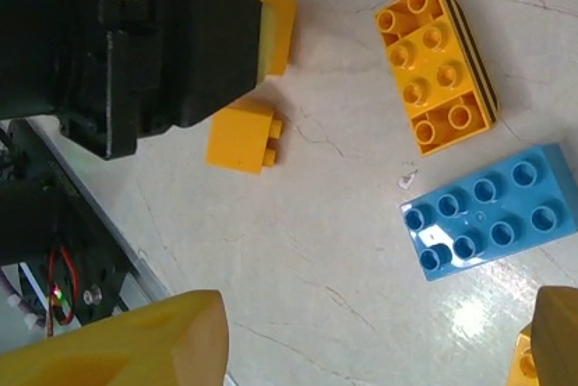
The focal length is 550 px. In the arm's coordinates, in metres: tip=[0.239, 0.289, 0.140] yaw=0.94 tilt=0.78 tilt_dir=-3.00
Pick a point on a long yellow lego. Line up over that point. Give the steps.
Long yellow lego: pixel (448, 95)
Spot straight below the gripper: (563, 232)
Gap right in the image ~ -0.041 m
Gap up in the image ~ 0.049 m
Image right, in the arm's axes = (cos(yaw), sin(yaw)) = (cos(0.94), sin(0.94)) = (0.590, 0.808)
Image up, in the arm's axes = (-sin(yaw), cos(yaw)) = (-0.808, 0.590)
Move = gap right * image right + gap up * image up = -0.041 * (0.590, 0.808) + 0.049 * (-0.808, 0.590) = (-0.064, -0.004) m
Target = tip + move = (0.239, 0.289) + (-0.064, -0.004) = (0.175, 0.285) m
Distance to move = sqrt((-0.064)**2 + (-0.004)**2) = 0.064 m
Lined up to begin with (within 0.02 m)? 0.064 >= 0.02, so no
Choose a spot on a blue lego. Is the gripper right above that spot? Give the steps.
Blue lego: pixel (522, 202)
Spot straight below the gripper: (563, 232)
Gap right in the image ~ -0.013 m
Gap up in the image ~ 0.010 m
Image right, in the arm's axes = (cos(yaw), sin(yaw)) = (cos(0.94), sin(0.94)) = (0.590, 0.808)
Image up, in the arm's axes = (-sin(yaw), cos(yaw)) = (-0.808, 0.590)
Move = gap right * image right + gap up * image up = -0.013 * (0.590, 0.808) + 0.010 * (-0.808, 0.590) = (-0.016, -0.005) m
Target = tip + move = (0.239, 0.289) + (-0.016, -0.005) = (0.223, 0.284) m
Distance to move = sqrt((-0.016)**2 + (-0.005)**2) = 0.017 m
Lined up (within 0.02 m)? 0.017 < 0.02, so yes
